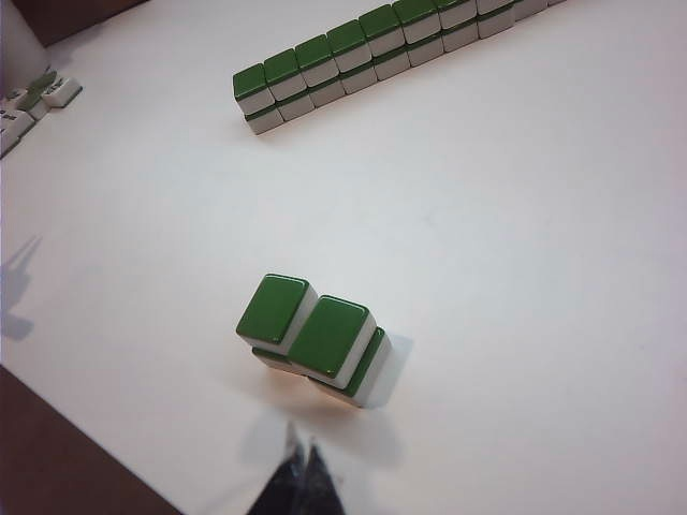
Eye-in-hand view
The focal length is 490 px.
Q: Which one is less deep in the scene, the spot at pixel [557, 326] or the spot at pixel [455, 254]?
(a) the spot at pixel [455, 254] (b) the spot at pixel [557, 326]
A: (b) the spot at pixel [557, 326]
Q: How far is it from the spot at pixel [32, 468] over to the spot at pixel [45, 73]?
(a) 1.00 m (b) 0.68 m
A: (b) 0.68 m
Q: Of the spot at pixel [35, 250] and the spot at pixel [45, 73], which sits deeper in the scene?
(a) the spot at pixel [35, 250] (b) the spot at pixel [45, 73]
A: (b) the spot at pixel [45, 73]
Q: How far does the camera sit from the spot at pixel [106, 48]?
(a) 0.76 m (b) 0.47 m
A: (a) 0.76 m
